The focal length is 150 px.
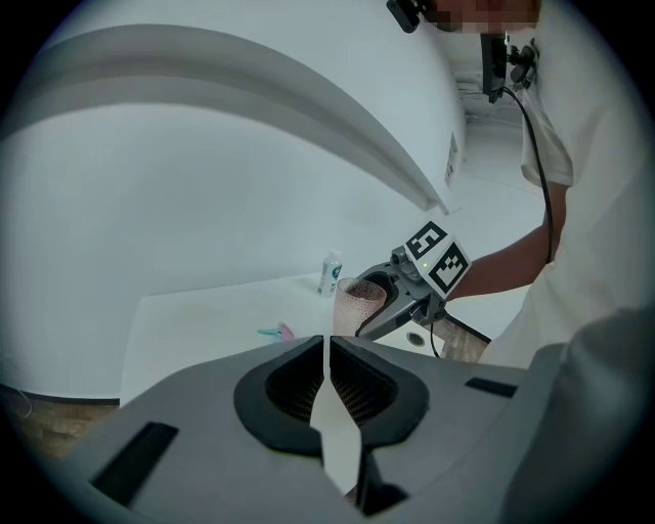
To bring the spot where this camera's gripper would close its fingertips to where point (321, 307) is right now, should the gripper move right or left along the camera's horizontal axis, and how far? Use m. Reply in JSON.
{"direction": "left", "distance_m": 0.033}

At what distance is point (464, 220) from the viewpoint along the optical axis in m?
1.690

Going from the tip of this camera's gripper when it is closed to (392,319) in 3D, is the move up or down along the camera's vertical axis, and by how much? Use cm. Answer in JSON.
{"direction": "down", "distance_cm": 2.2}

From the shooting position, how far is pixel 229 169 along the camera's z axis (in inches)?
15.30

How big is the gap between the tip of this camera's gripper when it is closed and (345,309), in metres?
0.109

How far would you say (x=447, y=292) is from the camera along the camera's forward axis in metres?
0.177

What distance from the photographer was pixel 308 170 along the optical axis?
558 mm

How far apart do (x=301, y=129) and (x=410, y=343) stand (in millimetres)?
834

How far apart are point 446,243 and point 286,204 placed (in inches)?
21.25

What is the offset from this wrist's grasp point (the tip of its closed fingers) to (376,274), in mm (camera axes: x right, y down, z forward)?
(76, -30, 159)

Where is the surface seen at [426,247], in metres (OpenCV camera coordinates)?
(0.127, -0.019, 0.183)

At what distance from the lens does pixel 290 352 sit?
88 mm

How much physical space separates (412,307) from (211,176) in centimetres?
59.1

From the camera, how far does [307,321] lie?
43.3 centimetres

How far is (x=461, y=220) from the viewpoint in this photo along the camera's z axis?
1716 mm

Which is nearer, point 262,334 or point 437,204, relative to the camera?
point 262,334

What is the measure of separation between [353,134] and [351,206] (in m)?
0.357

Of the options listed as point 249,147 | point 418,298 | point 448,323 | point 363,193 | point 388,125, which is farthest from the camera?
point 448,323

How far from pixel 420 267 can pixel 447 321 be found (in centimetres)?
254.7

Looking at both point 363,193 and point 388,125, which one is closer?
point 388,125

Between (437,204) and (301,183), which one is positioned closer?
(301,183)

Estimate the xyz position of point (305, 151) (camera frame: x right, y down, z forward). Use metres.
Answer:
(-0.091, -0.422, 0.517)

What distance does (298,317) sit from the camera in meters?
0.440

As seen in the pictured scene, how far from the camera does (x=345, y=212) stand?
0.769 meters

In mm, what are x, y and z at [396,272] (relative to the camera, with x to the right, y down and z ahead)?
(108, 18, 236)

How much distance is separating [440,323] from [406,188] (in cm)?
190.1

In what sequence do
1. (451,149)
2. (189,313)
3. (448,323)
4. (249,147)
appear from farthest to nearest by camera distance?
1. (448,323)
2. (451,149)
3. (249,147)
4. (189,313)
